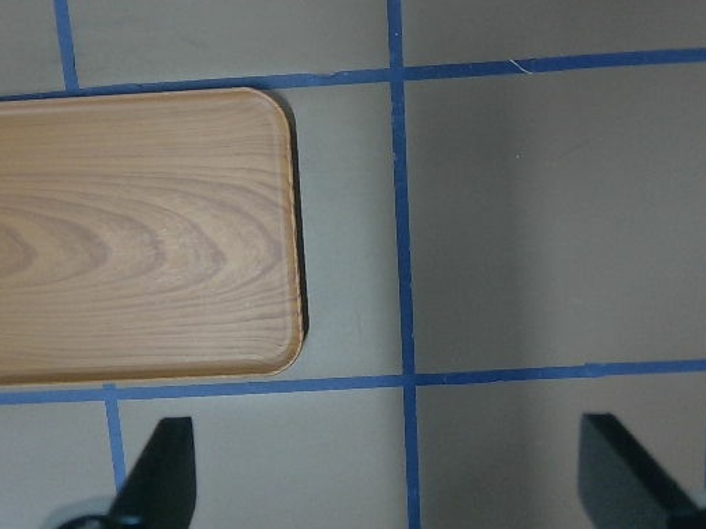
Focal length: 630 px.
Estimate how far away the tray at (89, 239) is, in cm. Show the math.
Physical size: about 22.5 cm
Opposite edges: (89, 97), (105, 379)
Apparent size = sqrt((105 - 89)^2 + (379 - 97)^2) = 282 px
Distance from the camera = focal length * physical size / apparent size = 630 * 22.5 / 282 = 50.3 cm
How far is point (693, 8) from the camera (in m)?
0.456
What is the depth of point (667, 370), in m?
0.502
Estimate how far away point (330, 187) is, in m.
0.483
